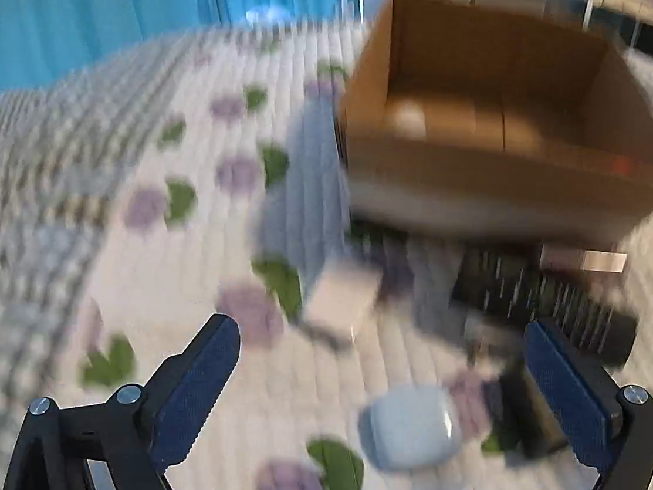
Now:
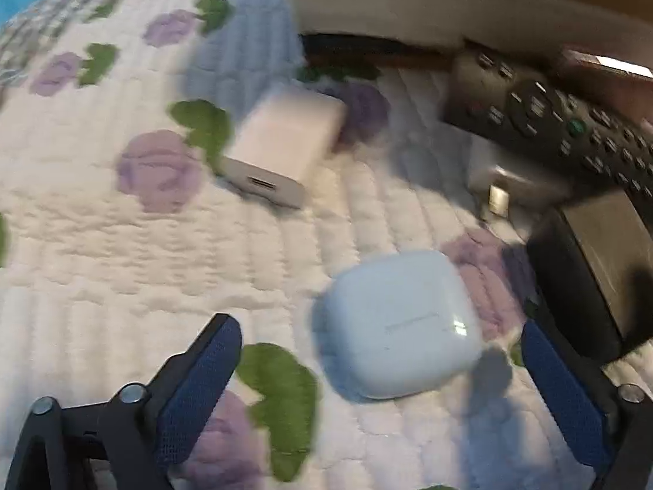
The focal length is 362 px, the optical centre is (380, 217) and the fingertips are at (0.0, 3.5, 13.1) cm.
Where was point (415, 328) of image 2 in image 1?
[422, 431]
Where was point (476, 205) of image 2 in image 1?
[468, 346]
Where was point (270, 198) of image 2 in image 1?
[330, 341]
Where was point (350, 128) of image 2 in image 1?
[385, 289]
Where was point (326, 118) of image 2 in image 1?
[370, 288]
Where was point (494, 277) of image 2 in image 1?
[475, 401]
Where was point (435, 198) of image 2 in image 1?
[440, 343]
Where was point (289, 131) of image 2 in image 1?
[345, 297]
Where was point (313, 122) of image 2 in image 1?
[361, 292]
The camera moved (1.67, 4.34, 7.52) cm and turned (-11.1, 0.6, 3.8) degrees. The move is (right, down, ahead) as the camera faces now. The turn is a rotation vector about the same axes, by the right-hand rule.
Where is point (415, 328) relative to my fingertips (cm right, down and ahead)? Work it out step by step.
In image 1: (422, 431)
Lens distortion: too large to triangulate
Depth ≈ 10.8 cm
Right of the camera = (x - centre x) * depth / focal length = (415 - 380) * 10.8 / 362 = 1.0 cm
Down from the camera = (y - centre y) * depth / focal length = (328 - 217) * 10.8 / 362 = 3.3 cm
Offset = (right, down, depth) - fingertips = (1.0, 3.3, 10.8) - (0.0, 3.5, 13.1) = (1.0, -0.2, -2.3) cm
Is that point where the fingertips would close? yes
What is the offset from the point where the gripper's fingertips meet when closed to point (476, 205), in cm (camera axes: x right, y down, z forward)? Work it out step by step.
In image 1: (468, 346)
Lens distortion: too large to triangulate
Depth ≈ 15.3 cm
Right of the camera = (x - centre x) * depth / focal length = (476 - 380) * 15.3 / 362 = 4.1 cm
Down from the camera = (y - centre y) * depth / focal length = (205 - 217) * 15.3 / 362 = -0.5 cm
Offset = (right, down, depth) - fingertips = (4.1, -0.5, 15.3) - (0.0, 3.5, 13.1) = (4.1, -4.0, 2.2) cm
Is that point where the fingertips would close? no
